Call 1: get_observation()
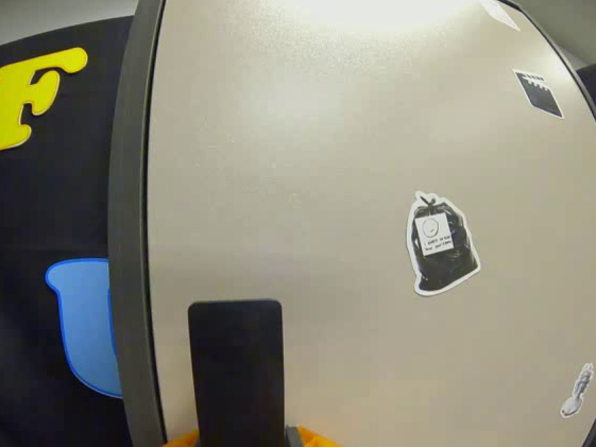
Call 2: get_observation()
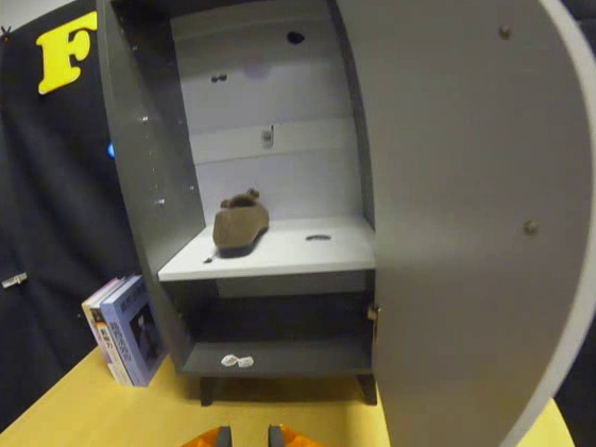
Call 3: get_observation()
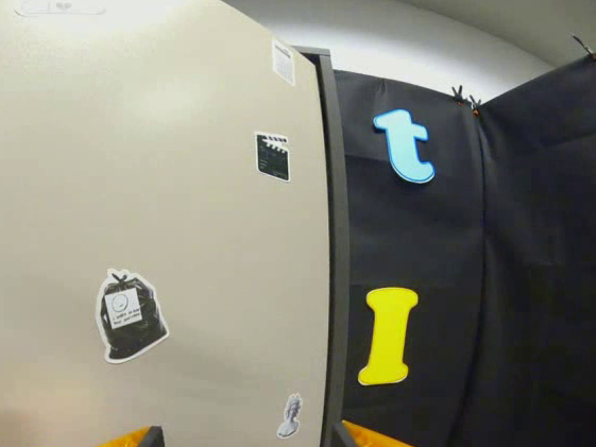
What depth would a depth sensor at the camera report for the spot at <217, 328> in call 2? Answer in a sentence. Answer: I'd estimate 65.1 cm.
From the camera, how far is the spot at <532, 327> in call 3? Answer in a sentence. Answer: It's about 77.0 cm away.
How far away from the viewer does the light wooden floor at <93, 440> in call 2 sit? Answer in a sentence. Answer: The depth is 45.4 cm.
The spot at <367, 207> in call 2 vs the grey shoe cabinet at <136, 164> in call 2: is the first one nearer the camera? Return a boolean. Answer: false
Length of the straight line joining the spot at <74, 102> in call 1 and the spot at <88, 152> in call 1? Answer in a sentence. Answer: I'd say 14.5 cm.
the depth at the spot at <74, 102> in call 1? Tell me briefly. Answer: 55.7 cm from the camera.
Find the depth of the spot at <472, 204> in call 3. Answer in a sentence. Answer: That's 95.9 cm.
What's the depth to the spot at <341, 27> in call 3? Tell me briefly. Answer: Approximately 101.8 cm.
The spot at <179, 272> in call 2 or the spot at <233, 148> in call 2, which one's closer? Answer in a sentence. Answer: The spot at <179, 272> in call 2 is nearer.
